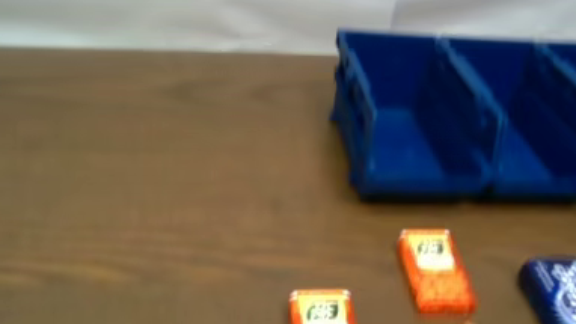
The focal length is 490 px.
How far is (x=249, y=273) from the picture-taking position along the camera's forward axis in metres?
0.328

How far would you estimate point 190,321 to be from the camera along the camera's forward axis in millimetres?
293

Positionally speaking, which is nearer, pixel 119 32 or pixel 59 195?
pixel 59 195

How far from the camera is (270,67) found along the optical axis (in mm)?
585

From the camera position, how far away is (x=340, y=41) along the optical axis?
44.6 centimetres

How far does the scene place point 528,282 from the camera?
1.072 feet

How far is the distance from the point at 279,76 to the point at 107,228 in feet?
0.947

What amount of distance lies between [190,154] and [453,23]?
0.370 meters

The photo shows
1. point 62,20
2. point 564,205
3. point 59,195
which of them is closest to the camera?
point 59,195

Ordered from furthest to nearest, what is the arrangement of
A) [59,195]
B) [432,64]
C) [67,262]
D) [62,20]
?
1. [62,20]
2. [432,64]
3. [59,195]
4. [67,262]

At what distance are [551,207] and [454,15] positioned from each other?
0.285m

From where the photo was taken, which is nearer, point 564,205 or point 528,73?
point 564,205

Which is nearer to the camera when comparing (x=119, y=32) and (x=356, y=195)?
(x=356, y=195)

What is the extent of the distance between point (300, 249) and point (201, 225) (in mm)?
76

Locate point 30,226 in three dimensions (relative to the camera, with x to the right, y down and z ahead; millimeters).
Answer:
(-187, 47, 347)

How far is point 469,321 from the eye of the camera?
12.20 inches

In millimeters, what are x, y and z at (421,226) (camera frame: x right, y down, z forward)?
(104, 51, 381)

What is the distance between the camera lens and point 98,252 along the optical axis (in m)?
0.332

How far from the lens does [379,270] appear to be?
34.0cm

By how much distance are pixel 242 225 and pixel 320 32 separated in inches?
12.49

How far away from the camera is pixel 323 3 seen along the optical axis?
0.577 meters

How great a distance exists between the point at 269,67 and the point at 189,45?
10.0 centimetres

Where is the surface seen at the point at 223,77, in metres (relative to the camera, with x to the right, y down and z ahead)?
(-0.072, -0.093, 0.555)
